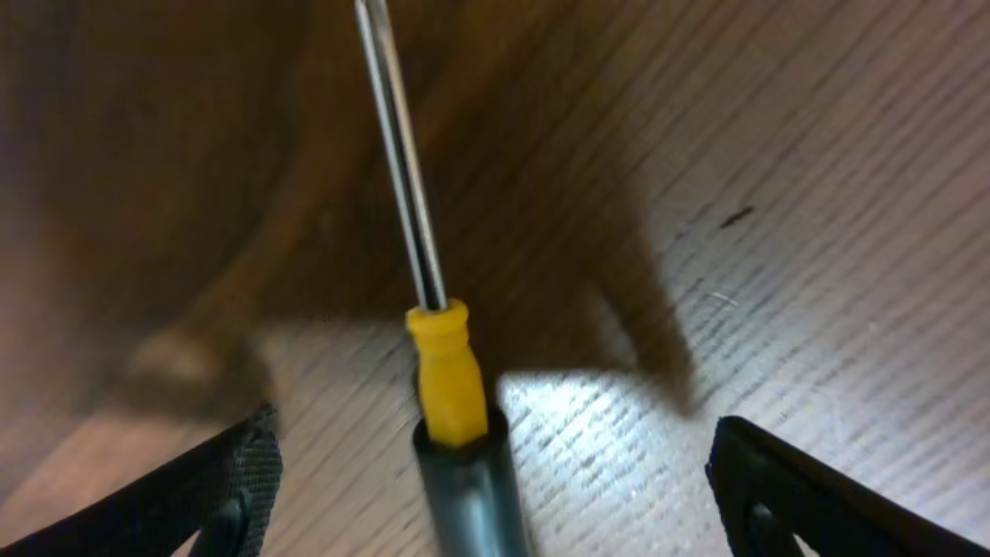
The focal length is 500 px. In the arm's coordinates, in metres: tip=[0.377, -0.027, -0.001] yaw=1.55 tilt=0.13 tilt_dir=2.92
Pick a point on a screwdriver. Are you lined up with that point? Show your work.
Screwdriver: pixel (461, 447)
Spot straight below the gripper: (489, 460)
Gap right in the image ≈ -0.005 m
Gap up in the image ≈ 0.007 m
Image right, in the arm's axes = (cos(yaw), sin(yaw)) = (cos(1.55), sin(1.55)) = (0.021, 1.000)
Image up, in the arm's axes = (-sin(yaw), cos(yaw)) = (-1.000, 0.021)
Move = gap right × image right + gap up × image up = -0.005 × (0.021, 1.000) + 0.007 × (-1.000, 0.021) = (-0.007, -0.005) m
Goal = tip + move = (0.377, -0.027) + (-0.007, -0.005) = (0.370, -0.032) m
Distance to move = √((-0.007)² + (-0.005)²) = 0.009 m
Lined up (within 0.02 m)? 0.009 < 0.02, so yes
